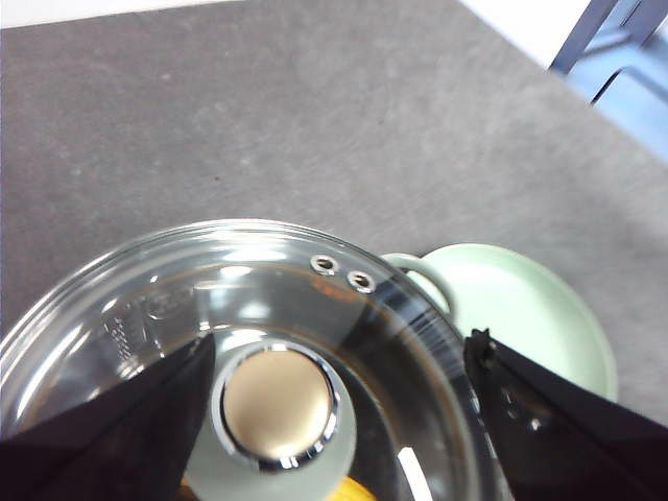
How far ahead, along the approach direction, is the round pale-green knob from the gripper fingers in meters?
0.026 meters
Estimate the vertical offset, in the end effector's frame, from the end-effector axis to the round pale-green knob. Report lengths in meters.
down: 0.040 meters
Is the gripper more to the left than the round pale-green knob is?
no
